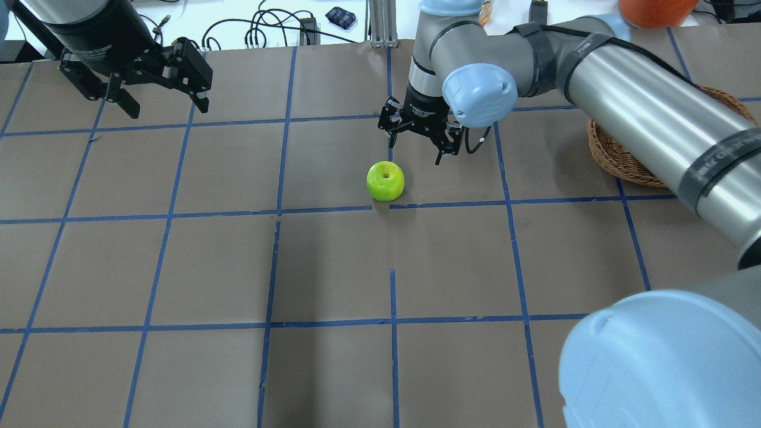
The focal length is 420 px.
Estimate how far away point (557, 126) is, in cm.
94.4
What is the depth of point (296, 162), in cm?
94.5
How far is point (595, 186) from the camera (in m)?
0.878
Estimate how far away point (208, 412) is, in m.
0.740
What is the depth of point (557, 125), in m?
0.945
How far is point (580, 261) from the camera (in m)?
0.815
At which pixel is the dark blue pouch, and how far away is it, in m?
(344, 19), 1.210 m
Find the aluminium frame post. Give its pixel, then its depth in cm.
(383, 31), 102.3 cm
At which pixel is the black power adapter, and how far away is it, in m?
(310, 30), 1.179 m
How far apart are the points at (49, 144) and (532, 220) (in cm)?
114.0
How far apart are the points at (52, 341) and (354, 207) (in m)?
0.641
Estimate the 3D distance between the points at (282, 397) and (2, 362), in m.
0.558
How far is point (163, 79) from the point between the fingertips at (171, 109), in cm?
8.2
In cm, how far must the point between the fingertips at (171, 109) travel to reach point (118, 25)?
15.6
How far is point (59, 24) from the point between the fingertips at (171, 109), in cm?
17.7
